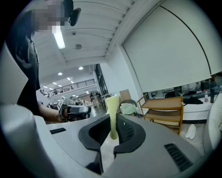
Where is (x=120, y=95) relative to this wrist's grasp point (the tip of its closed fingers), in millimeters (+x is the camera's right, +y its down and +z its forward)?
(342, 233, 2074)

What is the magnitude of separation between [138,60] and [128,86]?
848 mm

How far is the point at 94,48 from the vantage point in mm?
1699

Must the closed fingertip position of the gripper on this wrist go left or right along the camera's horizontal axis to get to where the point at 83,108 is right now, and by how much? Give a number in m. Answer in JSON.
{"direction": "left", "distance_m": 0.099}

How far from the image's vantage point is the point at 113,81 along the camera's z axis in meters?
2.455

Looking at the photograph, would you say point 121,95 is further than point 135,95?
Yes

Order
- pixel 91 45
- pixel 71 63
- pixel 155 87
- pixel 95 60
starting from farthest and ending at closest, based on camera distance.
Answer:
pixel 95 60
pixel 71 63
pixel 91 45
pixel 155 87

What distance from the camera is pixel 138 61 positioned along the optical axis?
130.0 centimetres

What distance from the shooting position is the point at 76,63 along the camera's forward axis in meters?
1.852

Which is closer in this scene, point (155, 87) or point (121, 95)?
point (155, 87)

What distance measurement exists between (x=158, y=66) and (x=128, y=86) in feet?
3.277

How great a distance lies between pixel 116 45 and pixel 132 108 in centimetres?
206.6

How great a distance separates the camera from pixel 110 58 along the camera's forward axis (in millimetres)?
2154

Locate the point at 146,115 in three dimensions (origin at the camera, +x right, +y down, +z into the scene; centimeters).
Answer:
(64.0, 51.4, 82.3)

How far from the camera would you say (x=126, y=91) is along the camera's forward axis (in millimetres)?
1795

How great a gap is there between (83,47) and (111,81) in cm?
188.0

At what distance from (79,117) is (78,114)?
24mm

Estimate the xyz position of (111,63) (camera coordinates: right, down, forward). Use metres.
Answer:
(-0.063, -1.088, 2.208)

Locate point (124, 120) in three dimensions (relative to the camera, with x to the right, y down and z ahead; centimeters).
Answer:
(1.9, 5.2, 7.5)

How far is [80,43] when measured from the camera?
47.69 inches

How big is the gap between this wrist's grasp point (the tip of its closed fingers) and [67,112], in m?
0.187

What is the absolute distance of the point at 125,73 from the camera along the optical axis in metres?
1.637

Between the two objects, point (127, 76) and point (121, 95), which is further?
point (121, 95)

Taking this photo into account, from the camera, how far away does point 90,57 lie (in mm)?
2122

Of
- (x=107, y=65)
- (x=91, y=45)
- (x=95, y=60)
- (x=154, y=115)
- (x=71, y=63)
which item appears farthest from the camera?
(x=107, y=65)

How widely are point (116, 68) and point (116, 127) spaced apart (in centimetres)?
208.3

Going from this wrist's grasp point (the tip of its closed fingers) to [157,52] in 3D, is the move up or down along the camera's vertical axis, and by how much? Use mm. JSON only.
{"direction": "up", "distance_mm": 827}
